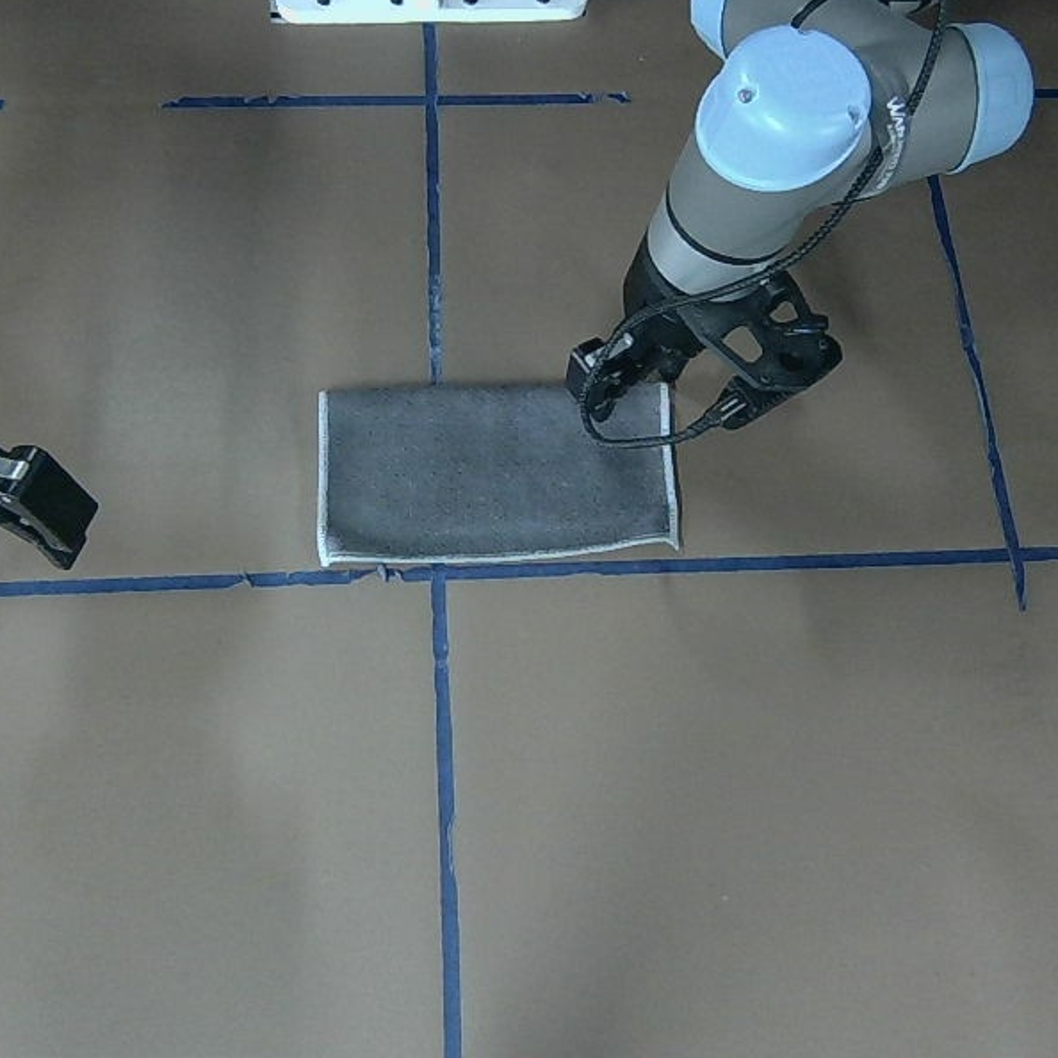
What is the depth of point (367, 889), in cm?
75.1
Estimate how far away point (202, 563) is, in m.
0.83
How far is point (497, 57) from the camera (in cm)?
101.4
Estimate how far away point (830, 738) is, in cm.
80.0
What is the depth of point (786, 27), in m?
0.61
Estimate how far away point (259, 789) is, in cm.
77.5
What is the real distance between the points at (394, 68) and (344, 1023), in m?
0.70
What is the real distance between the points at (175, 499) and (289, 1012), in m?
0.34
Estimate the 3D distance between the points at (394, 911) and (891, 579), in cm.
39.5
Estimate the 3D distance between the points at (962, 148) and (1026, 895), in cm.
45.6
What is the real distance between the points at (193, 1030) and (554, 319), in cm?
52.3
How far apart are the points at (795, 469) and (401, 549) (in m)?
0.29
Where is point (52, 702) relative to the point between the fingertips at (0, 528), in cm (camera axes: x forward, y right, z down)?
12.0, -1.8, 12.2
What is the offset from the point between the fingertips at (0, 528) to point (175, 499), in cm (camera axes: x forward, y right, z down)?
18.0, 4.4, -0.5
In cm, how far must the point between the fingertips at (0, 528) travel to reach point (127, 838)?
22.1
